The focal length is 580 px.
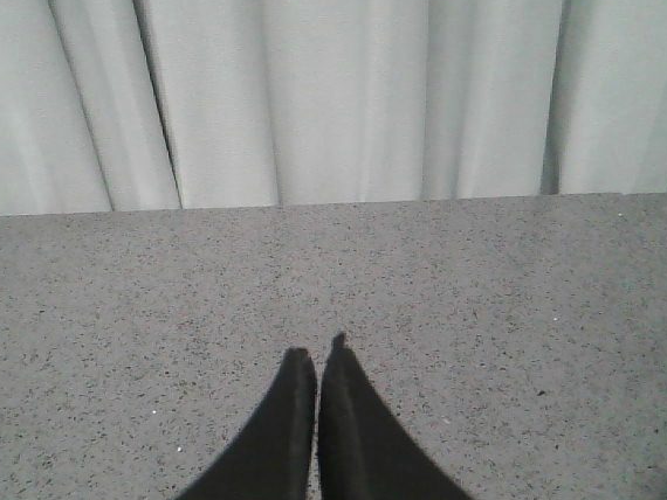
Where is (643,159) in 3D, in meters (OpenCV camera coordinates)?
(0.330, -0.097, 0.627)

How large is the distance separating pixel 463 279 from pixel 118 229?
34.2 cm

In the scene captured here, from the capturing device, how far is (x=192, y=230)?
57.9cm

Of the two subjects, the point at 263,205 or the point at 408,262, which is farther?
the point at 263,205

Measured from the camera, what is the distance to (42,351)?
1.462 ft

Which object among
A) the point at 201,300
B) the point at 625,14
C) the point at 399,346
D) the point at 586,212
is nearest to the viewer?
the point at 399,346

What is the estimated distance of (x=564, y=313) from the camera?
19.16 inches

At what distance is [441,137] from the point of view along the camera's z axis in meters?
0.612

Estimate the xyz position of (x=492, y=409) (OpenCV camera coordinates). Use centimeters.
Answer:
(10.9, 11.0, 40.7)

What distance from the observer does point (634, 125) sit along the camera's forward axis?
0.601m

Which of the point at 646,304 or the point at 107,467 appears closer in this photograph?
the point at 107,467

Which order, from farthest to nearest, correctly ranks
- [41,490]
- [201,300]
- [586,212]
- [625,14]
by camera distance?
1. [586,212]
2. [625,14]
3. [201,300]
4. [41,490]

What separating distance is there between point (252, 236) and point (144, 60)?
0.192m

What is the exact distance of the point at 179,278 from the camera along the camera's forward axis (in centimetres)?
51.6

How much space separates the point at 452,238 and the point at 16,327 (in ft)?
1.294

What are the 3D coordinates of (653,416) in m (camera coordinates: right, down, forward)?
(0.217, 0.113, 0.406)

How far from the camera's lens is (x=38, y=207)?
1.957 ft

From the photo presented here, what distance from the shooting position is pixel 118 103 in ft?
1.758

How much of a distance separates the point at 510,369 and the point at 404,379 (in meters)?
0.080

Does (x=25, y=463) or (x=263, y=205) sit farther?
(x=263, y=205)

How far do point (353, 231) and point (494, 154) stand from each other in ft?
0.566

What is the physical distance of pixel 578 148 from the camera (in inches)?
24.53

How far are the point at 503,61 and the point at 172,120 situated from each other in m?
0.320
